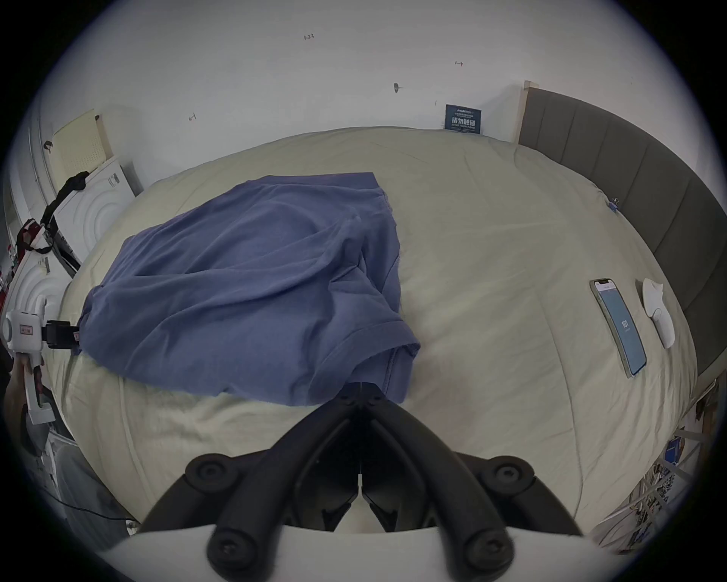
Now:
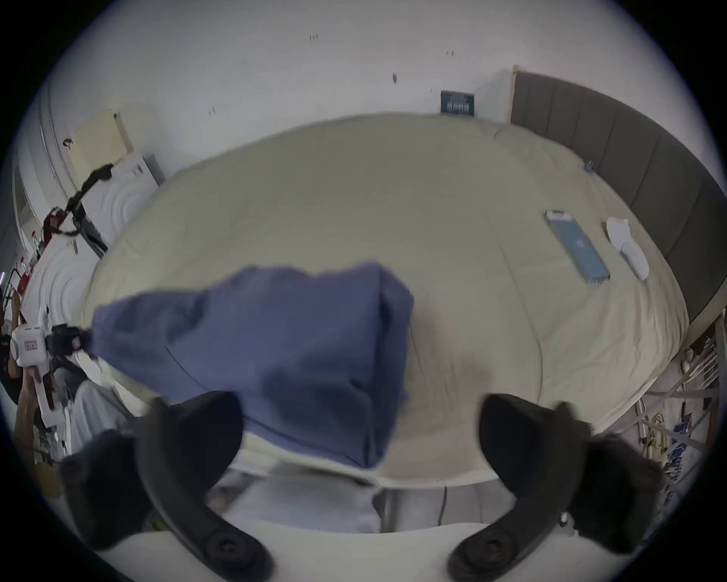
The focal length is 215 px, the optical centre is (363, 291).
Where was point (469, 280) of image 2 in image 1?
[529, 426]
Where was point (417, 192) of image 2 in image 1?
[452, 257]
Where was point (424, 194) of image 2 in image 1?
[463, 263]
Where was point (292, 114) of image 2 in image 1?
[280, 124]
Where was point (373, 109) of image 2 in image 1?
[371, 122]
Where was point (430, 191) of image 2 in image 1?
[469, 257]
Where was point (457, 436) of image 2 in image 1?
out of view
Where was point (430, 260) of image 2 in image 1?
[483, 399]
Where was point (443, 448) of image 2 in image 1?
out of view
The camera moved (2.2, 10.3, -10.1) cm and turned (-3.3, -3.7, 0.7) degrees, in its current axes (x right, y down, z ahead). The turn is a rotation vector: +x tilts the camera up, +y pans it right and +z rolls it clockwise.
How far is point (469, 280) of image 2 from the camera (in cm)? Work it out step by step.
Match in image 1: (529, 426)
Lens distortion: too large to triangulate
Estimated depth ≈ 20.5 cm
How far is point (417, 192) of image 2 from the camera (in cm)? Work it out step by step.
Match in image 1: (452, 257)
Lens distortion: too large to triangulate
Estimated depth ≈ 29.9 cm
